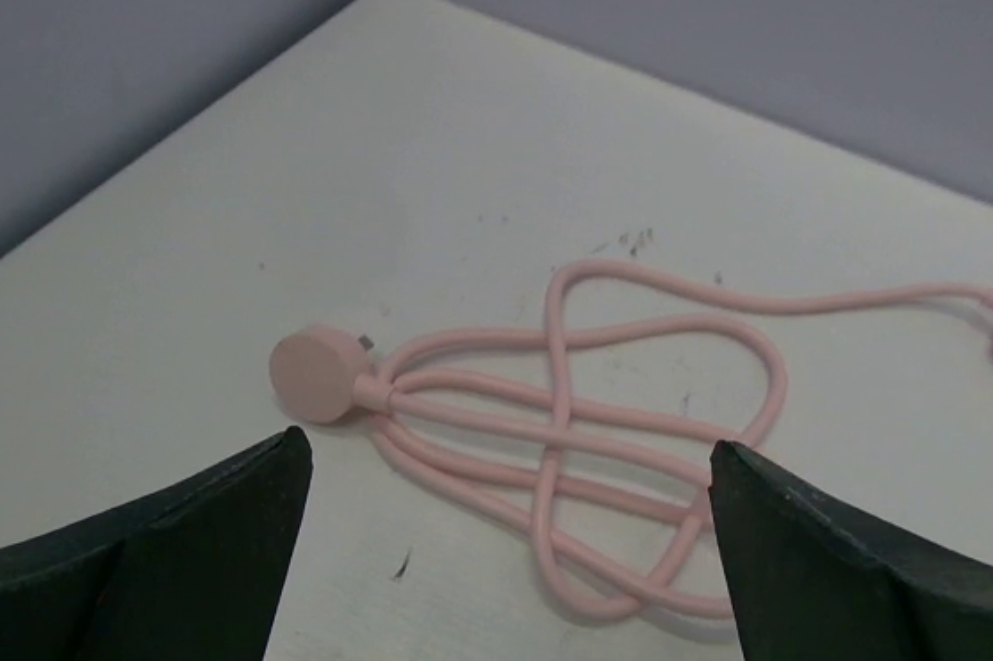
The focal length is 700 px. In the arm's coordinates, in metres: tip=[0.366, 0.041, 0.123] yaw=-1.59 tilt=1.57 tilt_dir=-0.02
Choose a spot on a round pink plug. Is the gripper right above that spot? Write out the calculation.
Round pink plug: at (316, 371)
Where the gripper would land: (457, 632)
Offset right in the picture ≈ -0.064 m
Offset up in the picture ≈ 0.089 m
Picture right, in the arm's axes = (cos(yaw), sin(yaw)) = (cos(-1.59), sin(-1.59)) = (-0.019, -1.000)
Picture up, in the arm's axes = (-sin(yaw), cos(yaw)) = (1.000, -0.019)
Move = offset right × picture right + offset up × picture up = -0.064 × (-0.019, -1.000) + 0.089 × (1.000, -0.019) = (0.090, 0.062) m
Goal = tip + move = (0.366, 0.041) + (0.090, 0.062) = (0.456, 0.103) m
Distance to move = √(0.090² + 0.062²) = 0.109 m
Lined up (within 0.02 m)? 0.109 ≥ 0.02, so no
